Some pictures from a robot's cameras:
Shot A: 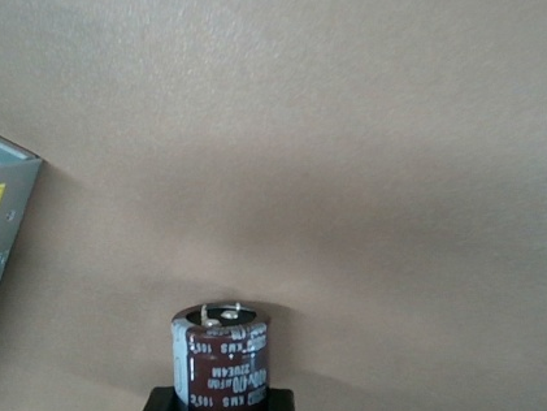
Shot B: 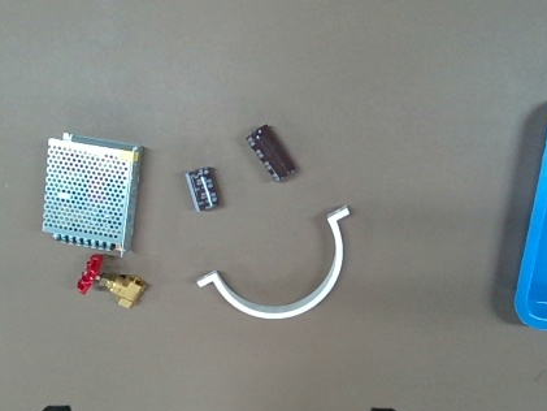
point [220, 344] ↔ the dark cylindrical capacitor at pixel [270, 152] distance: 9.8 in.
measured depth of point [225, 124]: 23.5 in.
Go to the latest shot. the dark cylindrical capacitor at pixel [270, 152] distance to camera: 22.9 in.
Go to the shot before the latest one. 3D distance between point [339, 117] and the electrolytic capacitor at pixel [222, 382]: 3.4 in.
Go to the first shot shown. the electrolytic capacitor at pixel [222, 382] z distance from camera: 5.4 in.
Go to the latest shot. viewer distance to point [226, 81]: 23.2 in.
